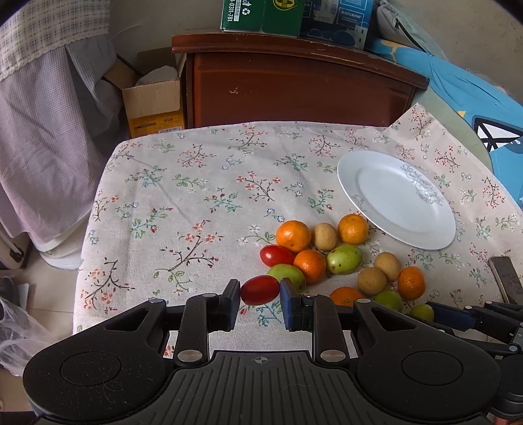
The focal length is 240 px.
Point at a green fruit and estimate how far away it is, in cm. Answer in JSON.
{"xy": [344, 259], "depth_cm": 21.4}
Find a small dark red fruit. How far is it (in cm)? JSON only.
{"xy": [271, 254], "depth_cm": 21.6}
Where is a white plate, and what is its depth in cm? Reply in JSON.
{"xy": [389, 191], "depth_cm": 32.5}
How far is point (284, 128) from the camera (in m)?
0.396
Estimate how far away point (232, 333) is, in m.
0.178
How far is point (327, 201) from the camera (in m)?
0.297
